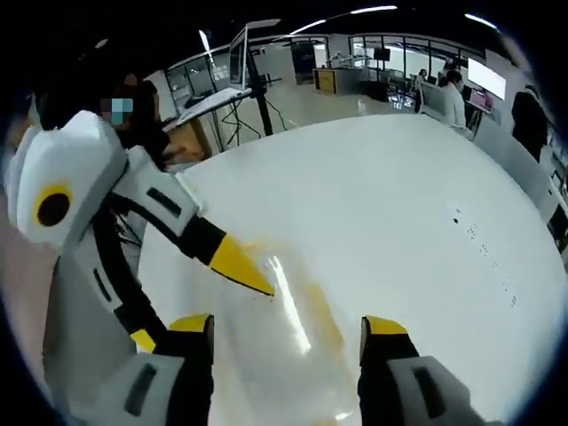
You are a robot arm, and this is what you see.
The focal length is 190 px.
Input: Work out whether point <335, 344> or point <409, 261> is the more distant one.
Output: point <409, 261>
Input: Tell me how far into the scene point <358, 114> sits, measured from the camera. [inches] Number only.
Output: 101.1
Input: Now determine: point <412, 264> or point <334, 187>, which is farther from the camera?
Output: point <334, 187>
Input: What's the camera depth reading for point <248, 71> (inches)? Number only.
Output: 21.1
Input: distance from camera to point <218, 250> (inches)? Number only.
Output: 4.0
